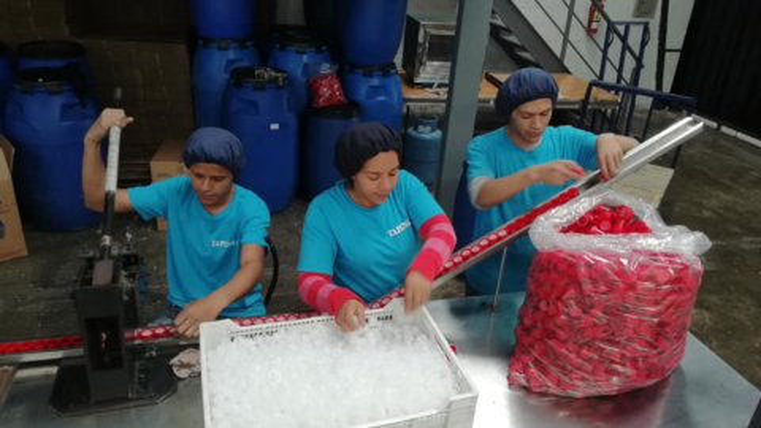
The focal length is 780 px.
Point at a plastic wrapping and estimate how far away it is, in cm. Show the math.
Position in the image: (604, 301)
Endpoints: (539, 390), (663, 222)
Apparent size = √((663 − 539)² + (390 − 222)²) = 209 px
Actual size ≈ 56.6 cm
Depth = focal length × actual size ÷ apparent size = 780 × 56.6 ÷ 209 = 211.2 cm
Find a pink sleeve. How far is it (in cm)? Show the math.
Position in the image: (435, 246)
Endpoints: (425, 276), (444, 214)
Apparent size = √((444 − 425)² + (276 − 214)²) = 65 px
Actual size ≈ 19.5 cm
Depth = focal length × actual size ÷ apparent size = 780 × 19.5 ÷ 65 = 234.0 cm
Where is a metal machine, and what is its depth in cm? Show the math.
Position in the image: (110, 327)
Endpoints: (110, 409), (116, 92)
Apparent size = √((116 − 110)² + (409 − 92)²) = 317 px
Actual size ≈ 83.6 cm
Depth = focal length × actual size ÷ apparent size = 780 × 83.6 ÷ 317 = 205.7 cm
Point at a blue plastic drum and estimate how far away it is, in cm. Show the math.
Position in the image: (49, 148)
Endpoints: (43, 68), (56, 230)
Apparent size = √((56 − 43)² + (230 − 68)²) = 163 px
Actual size ≈ 93.3 cm
Depth = focal length × actual size ÷ apparent size = 780 × 93.3 ÷ 163 = 446.5 cm
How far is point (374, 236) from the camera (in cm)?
249.0
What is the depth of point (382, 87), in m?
5.27
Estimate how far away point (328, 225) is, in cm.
242.7
